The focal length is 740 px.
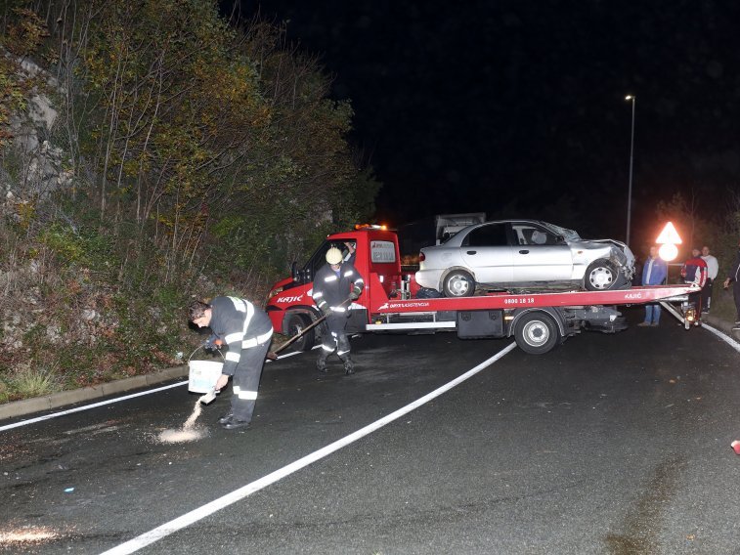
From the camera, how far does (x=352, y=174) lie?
2258 centimetres

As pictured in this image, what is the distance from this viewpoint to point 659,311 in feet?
53.8

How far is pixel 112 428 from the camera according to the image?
7571 millimetres

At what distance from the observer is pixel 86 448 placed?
22.3 ft

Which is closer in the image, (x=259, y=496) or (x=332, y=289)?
(x=259, y=496)

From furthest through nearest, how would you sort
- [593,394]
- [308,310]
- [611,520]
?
[308,310]
[593,394]
[611,520]

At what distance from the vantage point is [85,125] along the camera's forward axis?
46.6ft

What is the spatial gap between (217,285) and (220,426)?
8921 millimetres

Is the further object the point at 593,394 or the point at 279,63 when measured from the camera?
the point at 279,63

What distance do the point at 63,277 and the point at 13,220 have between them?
1.72 m

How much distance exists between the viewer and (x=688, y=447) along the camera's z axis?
6.35 meters

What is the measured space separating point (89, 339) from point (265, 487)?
249 inches

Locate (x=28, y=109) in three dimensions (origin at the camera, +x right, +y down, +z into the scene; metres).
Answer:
(-6.36, -3.12, 13.80)

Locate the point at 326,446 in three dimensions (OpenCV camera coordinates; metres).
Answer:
(-0.39, 1.52, 6.65)

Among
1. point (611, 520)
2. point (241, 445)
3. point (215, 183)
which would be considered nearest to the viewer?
point (611, 520)

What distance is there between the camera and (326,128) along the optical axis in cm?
1980

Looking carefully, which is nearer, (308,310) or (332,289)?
(332,289)

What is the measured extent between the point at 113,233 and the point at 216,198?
3.93 m

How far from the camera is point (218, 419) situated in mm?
7875

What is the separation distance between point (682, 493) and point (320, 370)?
6556mm

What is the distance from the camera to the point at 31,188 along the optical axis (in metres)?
13.0

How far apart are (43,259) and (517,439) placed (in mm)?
7570

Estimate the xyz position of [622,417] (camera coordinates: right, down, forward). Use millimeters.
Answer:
(2573, 1431, 7527)
